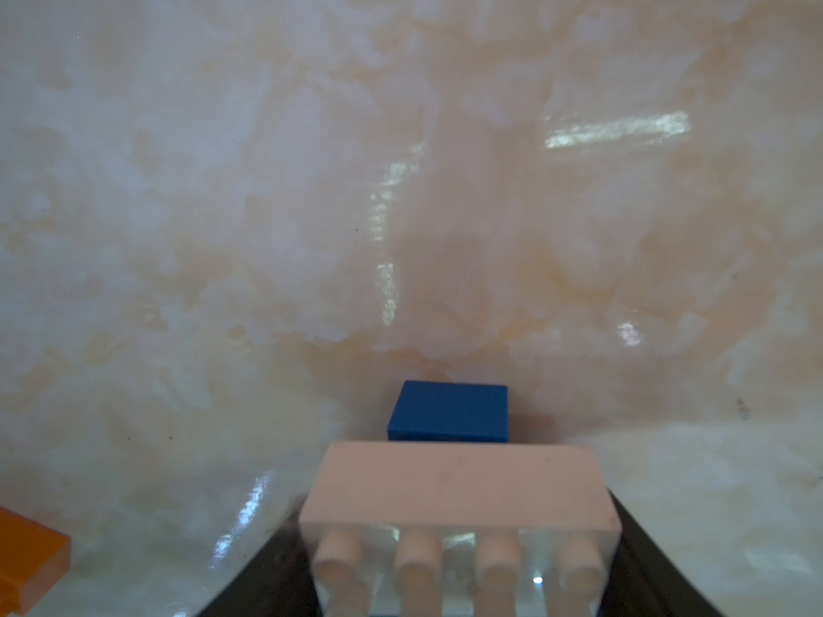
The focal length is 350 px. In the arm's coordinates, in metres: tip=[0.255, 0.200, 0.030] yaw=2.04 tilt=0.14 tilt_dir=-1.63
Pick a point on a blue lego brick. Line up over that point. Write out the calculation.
Blue lego brick: pixel (440, 412)
Going straight down, the gripper lands at: (460, 441)
Offset right in the picture ≈ -0.005 m
Offset up in the picture ≈ 0.021 m
Picture right, in the arm's axes = (cos(yaw), sin(yaw)) = (cos(2.04), sin(2.04)) = (-0.452, 0.892)
Picture up, in the arm's axes = (-sin(yaw), cos(yaw)) = (-0.892, -0.452)
Move = offset right · picture right + offset up · picture up = -0.005 · (-0.452, 0.892) + 0.021 · (-0.892, -0.452) = (-0.016, -0.014) m
Target = tip + move = (0.255, 0.200) + (-0.016, -0.014) = (0.239, 0.186) m
Distance to move = √((-0.016)² + (-0.014)²) = 0.021 m
Lined up before the move (within 0.02 m)? 0.021 ≥ 0.02, so no
